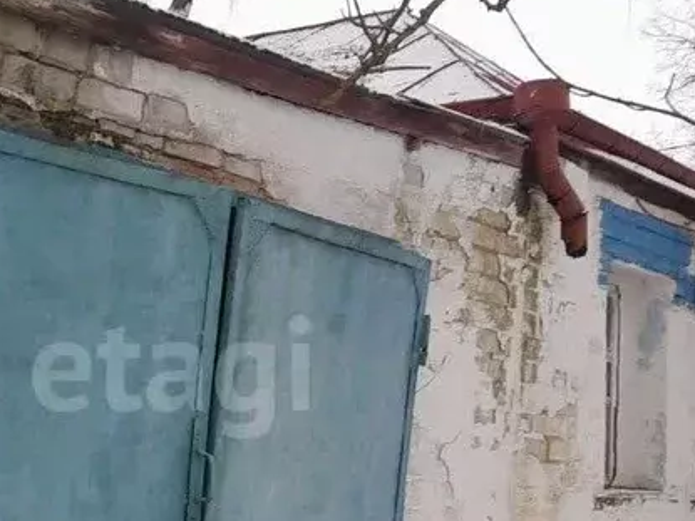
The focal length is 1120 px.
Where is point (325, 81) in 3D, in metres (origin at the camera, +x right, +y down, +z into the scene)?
(-0.09, -0.62, 4.01)

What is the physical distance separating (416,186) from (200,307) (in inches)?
56.5

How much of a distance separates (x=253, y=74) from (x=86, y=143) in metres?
0.82

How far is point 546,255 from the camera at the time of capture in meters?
5.29

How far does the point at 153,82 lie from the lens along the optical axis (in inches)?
135

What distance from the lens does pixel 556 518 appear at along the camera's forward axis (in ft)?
17.1

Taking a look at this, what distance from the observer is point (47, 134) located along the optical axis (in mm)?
3005

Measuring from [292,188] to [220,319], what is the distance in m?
0.67

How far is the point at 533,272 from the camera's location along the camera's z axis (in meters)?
5.20

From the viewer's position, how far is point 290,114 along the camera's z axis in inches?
156

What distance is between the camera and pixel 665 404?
639 cm

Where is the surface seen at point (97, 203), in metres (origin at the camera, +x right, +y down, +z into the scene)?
(-0.70, -0.16, 3.10)

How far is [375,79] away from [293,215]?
2.21 metres

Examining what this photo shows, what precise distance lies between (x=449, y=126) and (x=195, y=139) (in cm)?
144

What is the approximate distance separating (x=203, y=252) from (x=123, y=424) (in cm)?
61

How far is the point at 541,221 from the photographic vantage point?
5283 millimetres

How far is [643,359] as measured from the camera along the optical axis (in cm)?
647

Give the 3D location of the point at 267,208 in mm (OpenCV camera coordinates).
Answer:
(-267, -167, 3684)
